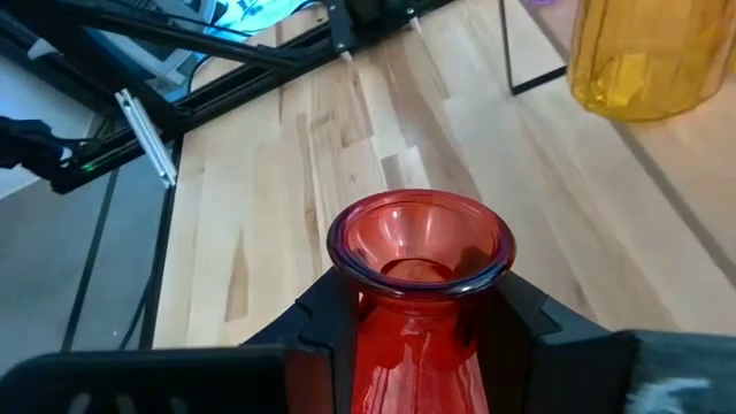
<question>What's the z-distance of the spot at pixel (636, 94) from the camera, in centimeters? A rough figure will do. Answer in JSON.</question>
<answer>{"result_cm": 17}</answer>
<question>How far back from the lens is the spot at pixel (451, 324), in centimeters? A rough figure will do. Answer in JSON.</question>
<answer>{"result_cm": 9}</answer>
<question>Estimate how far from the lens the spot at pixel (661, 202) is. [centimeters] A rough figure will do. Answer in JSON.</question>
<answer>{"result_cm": 30}</answer>
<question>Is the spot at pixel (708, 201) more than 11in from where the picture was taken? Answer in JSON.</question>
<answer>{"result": false}</answer>
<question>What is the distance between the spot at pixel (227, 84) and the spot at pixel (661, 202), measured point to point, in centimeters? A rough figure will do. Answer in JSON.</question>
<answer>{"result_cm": 61}</answer>
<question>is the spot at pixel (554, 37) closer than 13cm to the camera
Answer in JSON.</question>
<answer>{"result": false}</answer>
